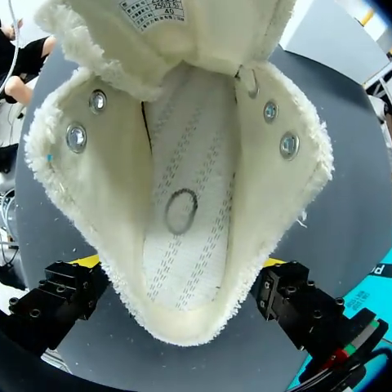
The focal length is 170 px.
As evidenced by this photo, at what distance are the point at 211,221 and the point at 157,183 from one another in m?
0.050

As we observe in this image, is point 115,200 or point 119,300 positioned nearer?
point 115,200

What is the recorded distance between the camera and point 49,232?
11.9 centimetres

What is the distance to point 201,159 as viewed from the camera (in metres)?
0.137

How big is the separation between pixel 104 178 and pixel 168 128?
89mm

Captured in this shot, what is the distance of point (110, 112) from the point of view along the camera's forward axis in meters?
0.062

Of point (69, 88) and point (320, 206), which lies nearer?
point (69, 88)

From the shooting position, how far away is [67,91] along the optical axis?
0.038 metres

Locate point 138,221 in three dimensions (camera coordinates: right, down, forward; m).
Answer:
(-0.037, 0.017, 0.107)

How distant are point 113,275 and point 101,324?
0.109m

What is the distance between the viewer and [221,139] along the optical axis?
140 mm

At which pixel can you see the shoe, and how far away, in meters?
(185,188), 0.132 meters

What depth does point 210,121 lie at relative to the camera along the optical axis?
141mm

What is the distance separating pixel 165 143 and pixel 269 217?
10.4 centimetres

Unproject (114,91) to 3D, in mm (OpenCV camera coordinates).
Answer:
(-36, -48, 62)

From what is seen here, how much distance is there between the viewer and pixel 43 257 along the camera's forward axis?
4.53 inches

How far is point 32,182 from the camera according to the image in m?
0.120

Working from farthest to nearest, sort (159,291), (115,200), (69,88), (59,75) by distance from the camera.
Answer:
(59,75), (159,291), (115,200), (69,88)
